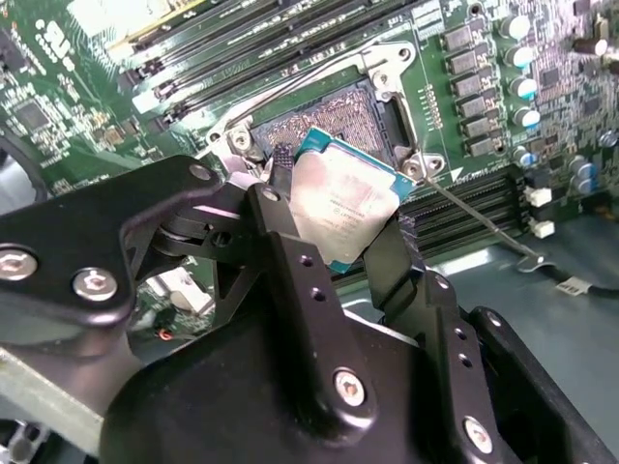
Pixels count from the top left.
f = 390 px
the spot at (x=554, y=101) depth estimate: 0.177 m
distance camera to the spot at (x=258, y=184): 0.112 m
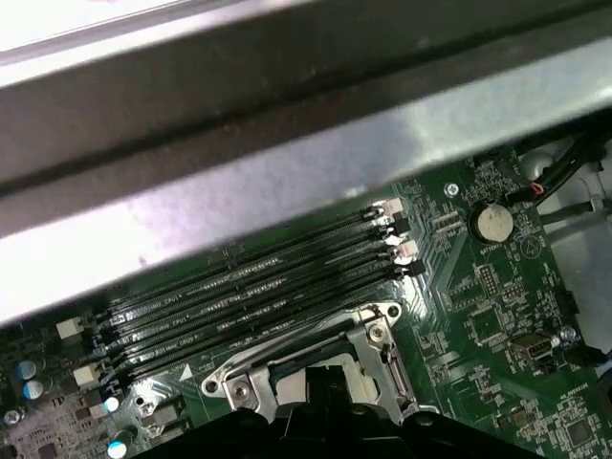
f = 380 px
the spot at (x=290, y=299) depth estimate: 0.181 m
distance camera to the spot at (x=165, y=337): 0.173 m
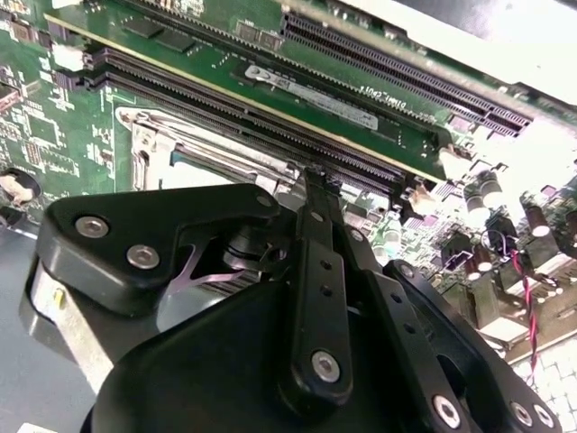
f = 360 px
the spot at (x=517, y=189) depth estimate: 0.146 m
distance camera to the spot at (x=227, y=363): 0.063 m
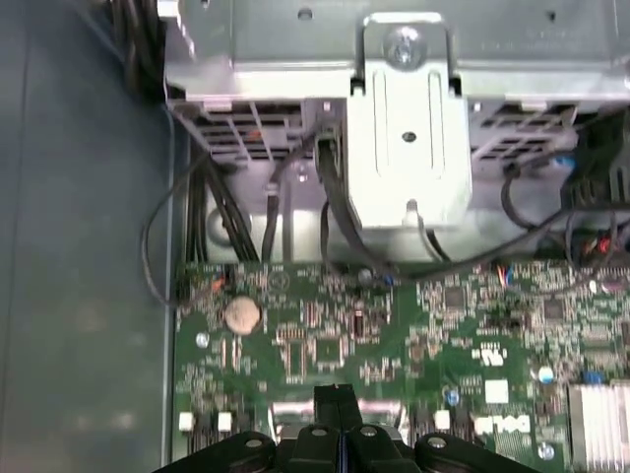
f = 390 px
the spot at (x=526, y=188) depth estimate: 0.248 m
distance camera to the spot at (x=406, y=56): 0.156 m
